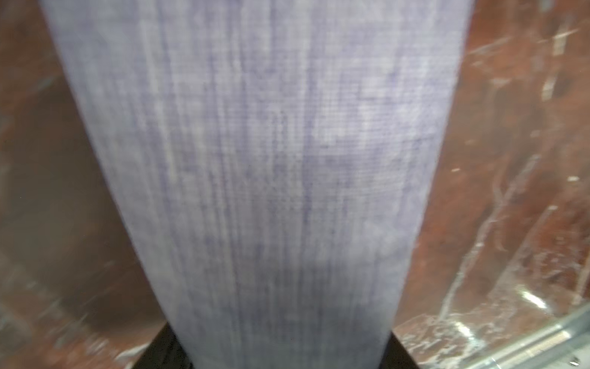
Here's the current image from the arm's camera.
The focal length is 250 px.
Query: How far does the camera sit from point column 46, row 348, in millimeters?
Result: Approx. 85 millimeters.
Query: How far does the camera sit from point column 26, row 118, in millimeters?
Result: Approx. 56 millimeters.
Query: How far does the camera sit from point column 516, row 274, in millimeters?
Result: Approx. 177 millimeters.
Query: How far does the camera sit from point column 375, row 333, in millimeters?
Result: Approx. 71 millimeters.
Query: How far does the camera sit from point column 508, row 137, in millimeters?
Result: Approx. 117 millimeters.
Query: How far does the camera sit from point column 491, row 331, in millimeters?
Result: Approx. 203 millimeters.
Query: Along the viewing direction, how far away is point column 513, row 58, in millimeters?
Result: Approx. 99 millimeters.
